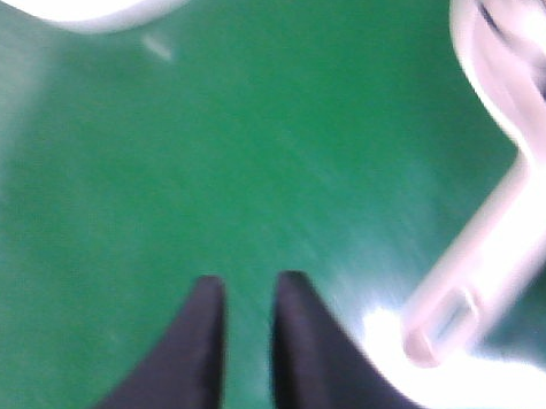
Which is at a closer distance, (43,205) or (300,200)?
(300,200)

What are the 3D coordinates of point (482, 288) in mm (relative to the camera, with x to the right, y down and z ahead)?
(102, 41, 286)

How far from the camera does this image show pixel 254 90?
472mm

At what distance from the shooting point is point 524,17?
14.31 inches

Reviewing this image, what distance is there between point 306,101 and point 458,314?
20.9 centimetres

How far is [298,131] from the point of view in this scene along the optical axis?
44.2 cm

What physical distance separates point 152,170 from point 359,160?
205mm

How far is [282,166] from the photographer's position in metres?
0.445

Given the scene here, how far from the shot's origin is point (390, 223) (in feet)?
1.279

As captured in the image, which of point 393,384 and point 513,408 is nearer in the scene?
point 393,384

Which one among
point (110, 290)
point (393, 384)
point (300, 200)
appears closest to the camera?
point (393, 384)

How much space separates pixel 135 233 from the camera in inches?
20.45

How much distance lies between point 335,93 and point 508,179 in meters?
0.140

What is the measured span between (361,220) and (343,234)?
0.017m

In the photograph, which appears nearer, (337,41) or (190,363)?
(190,363)

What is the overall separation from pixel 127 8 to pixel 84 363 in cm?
33.7

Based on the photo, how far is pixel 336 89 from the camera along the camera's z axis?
42.9 cm

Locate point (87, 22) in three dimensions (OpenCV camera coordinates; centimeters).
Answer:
(-18.9, -18.7, 56.7)

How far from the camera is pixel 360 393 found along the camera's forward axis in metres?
0.076

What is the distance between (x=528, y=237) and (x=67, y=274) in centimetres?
43.0

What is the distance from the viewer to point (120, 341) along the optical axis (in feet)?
1.677

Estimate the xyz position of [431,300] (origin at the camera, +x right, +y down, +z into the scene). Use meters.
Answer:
(0.083, 0.050, 0.306)

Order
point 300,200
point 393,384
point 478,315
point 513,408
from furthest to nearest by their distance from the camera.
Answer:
point 300,200, point 513,408, point 478,315, point 393,384
